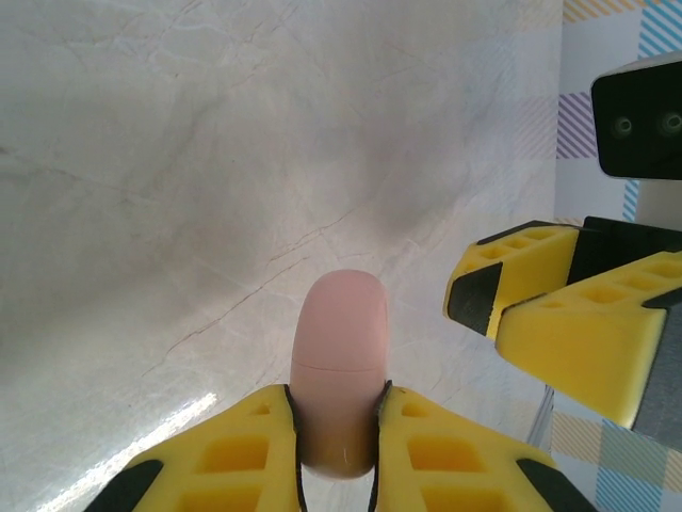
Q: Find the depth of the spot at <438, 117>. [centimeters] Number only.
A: 24.8
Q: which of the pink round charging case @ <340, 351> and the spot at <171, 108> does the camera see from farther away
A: spot at <171, 108>
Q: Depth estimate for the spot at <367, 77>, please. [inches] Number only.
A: 7.3
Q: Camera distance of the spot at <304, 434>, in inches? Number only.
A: 3.3
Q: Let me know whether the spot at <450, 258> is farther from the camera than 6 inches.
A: yes
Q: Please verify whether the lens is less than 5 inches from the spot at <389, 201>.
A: no
